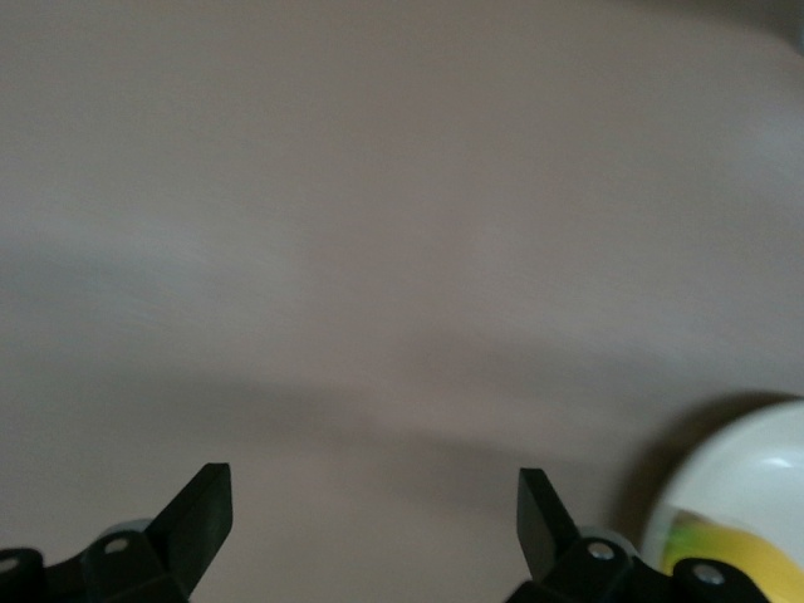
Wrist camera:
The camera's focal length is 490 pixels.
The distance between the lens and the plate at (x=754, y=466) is 26.5 cm.
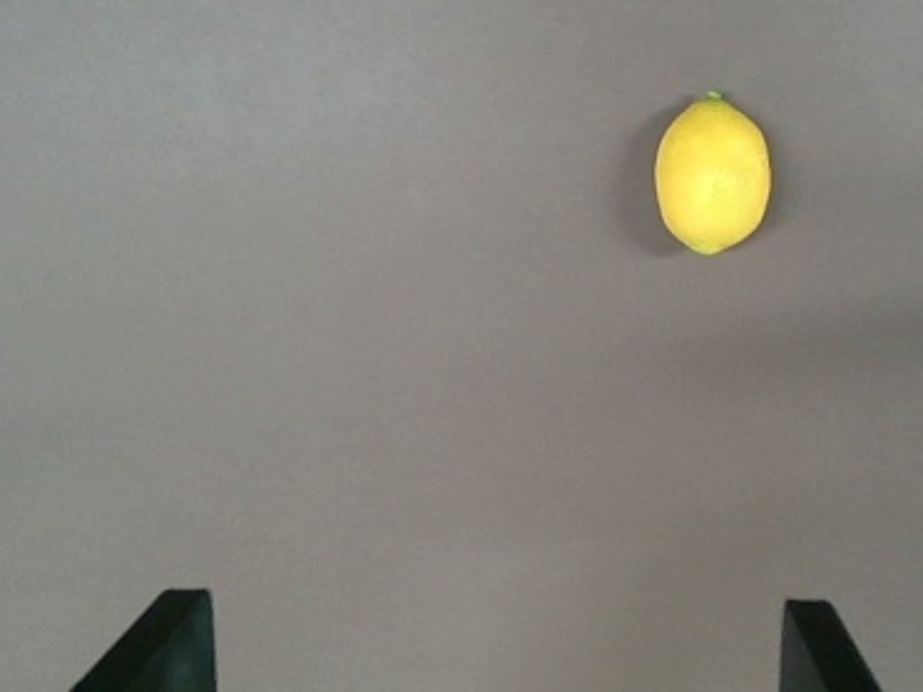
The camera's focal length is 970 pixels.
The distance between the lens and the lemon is 53.5 cm.
